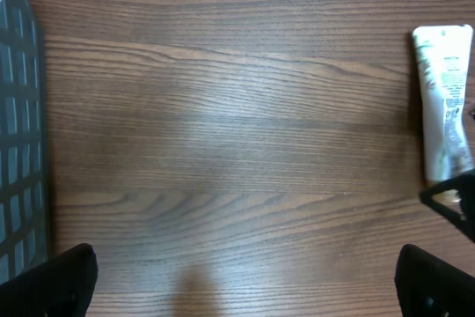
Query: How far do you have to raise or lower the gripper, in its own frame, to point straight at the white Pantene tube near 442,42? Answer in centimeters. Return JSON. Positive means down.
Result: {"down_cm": -4.9}
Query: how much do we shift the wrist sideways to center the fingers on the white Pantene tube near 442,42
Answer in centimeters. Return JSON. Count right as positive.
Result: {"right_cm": 23.6}
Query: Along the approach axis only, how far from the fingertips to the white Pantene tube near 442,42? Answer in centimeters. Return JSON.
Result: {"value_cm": 28.7}
